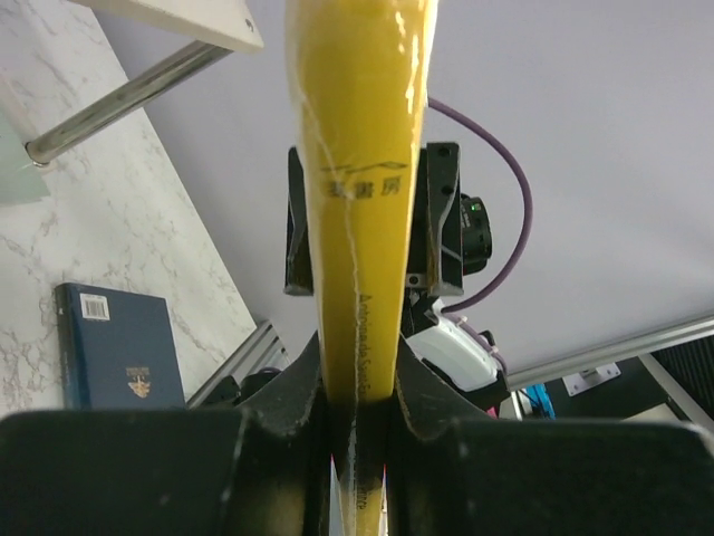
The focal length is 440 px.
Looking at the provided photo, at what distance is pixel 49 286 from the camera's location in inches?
19.81

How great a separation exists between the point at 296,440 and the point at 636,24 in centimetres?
84.1

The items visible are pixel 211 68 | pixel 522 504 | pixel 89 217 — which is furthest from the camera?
pixel 211 68

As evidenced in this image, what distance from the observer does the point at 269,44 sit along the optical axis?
756 mm

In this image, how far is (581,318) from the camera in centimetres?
83.0

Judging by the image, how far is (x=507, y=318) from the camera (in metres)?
0.851

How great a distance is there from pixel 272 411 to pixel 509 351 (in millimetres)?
866

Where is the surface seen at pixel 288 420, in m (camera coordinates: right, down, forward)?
(-0.012, 0.024, 0.068)

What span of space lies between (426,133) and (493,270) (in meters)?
0.282

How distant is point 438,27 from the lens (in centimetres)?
70.6

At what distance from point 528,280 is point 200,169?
66.4cm

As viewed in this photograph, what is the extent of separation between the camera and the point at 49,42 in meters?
0.638

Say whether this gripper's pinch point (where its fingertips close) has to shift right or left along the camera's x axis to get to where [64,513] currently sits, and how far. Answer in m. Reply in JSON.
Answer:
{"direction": "left", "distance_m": 0.019}

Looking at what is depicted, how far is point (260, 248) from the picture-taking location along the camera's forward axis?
34.70 inches

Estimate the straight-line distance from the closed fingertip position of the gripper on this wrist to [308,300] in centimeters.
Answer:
77.0

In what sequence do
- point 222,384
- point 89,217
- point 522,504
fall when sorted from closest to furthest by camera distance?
1. point 522,504
2. point 89,217
3. point 222,384

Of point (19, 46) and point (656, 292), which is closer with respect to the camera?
point (19, 46)

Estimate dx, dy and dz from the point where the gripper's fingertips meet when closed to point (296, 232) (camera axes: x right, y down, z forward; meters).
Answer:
(-0.035, -0.039, 0.091)

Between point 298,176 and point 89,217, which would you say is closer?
point 298,176

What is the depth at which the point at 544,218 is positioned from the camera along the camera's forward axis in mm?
779

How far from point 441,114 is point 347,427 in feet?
2.406

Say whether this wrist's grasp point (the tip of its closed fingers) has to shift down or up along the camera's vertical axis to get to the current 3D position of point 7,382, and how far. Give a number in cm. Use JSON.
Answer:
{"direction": "down", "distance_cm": 9.3}

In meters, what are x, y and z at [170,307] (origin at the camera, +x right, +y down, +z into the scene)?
(-0.300, 0.059, 0.675)

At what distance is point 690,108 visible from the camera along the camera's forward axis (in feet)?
2.258

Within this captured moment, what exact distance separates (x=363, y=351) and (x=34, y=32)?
802 millimetres

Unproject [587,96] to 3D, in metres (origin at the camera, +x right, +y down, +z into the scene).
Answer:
(0.365, -0.282, 0.705)

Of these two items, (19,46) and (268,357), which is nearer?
(19,46)
